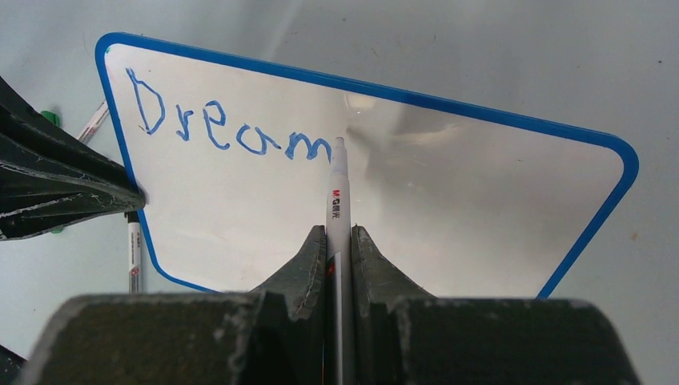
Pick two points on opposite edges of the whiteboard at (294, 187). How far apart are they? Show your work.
Real size ≈ 30.2 cm
Endpoints: (121, 153), (583, 246)
Size in the image = √((583 − 121)² + (246 − 153)²) = 471 px
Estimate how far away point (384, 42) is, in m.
0.384
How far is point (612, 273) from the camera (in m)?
0.300
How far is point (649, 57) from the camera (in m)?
0.347
